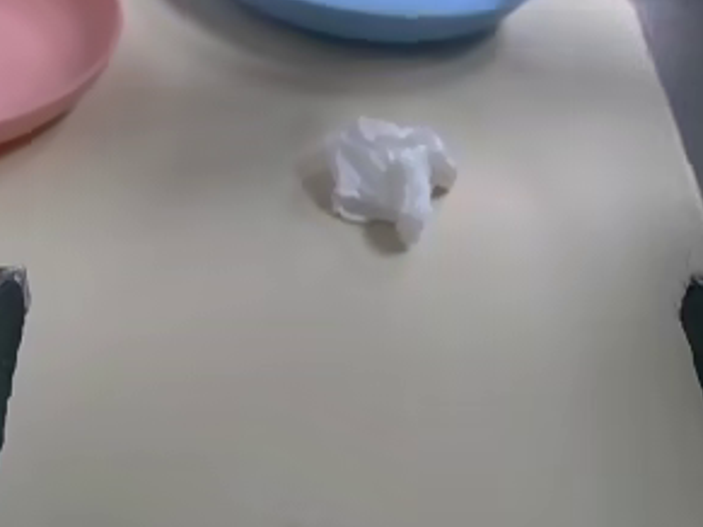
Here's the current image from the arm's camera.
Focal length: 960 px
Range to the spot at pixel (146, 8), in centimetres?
45.0
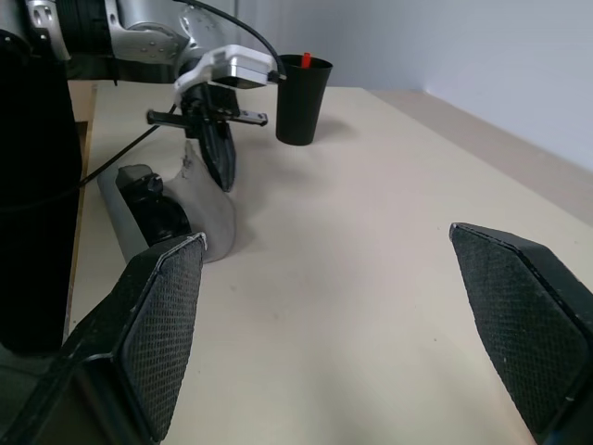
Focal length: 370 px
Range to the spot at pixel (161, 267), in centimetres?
7.3
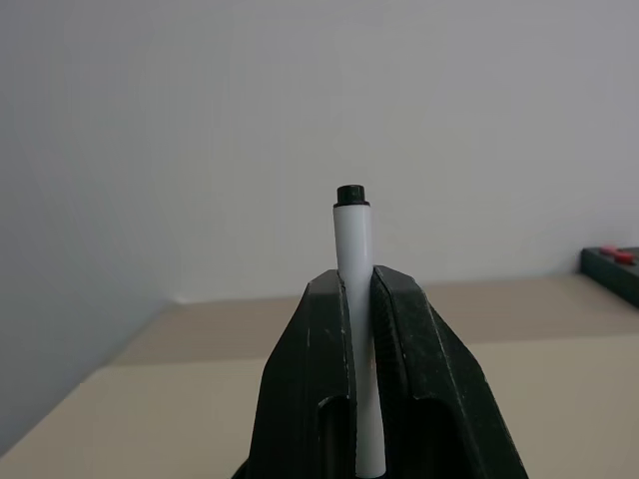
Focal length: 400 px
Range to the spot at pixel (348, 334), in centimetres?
7.3
